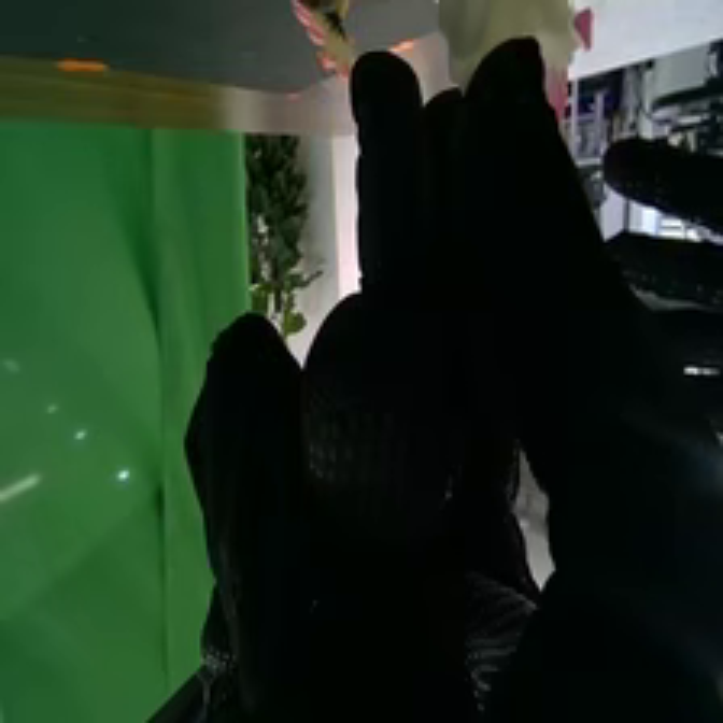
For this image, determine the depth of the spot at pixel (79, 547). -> 104.5 cm
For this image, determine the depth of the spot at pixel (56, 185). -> 96.3 cm
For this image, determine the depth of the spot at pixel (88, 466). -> 105.3 cm
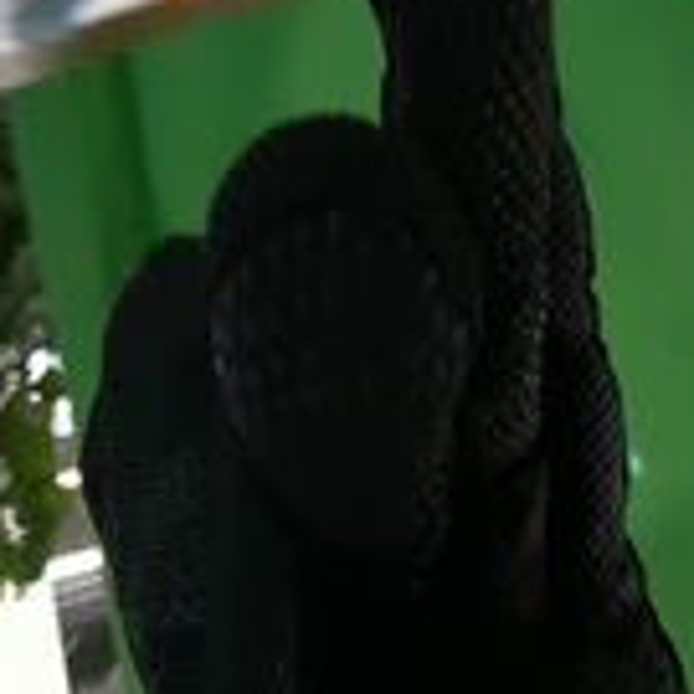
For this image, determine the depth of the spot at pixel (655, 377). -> 117.6 cm
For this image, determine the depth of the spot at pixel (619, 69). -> 112.7 cm
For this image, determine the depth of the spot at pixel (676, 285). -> 115.7 cm
